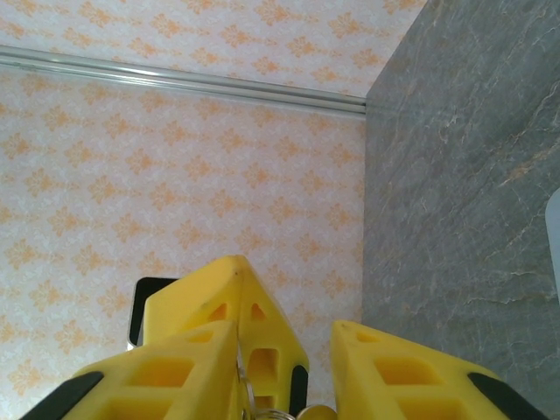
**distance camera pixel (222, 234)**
roughly 70.2 cm

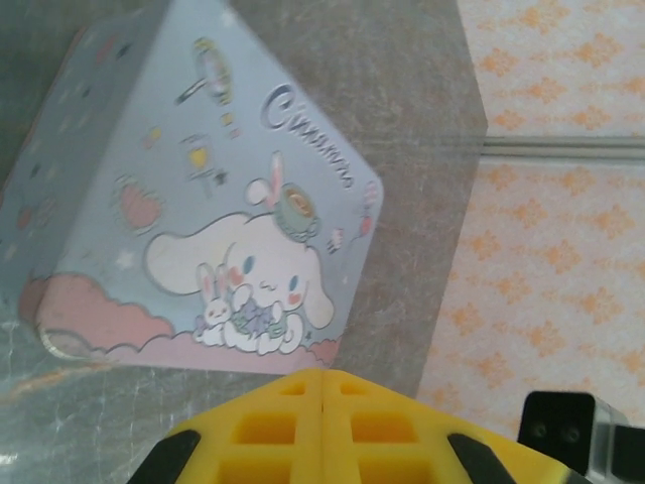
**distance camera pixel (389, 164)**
roughly 42.9 cm

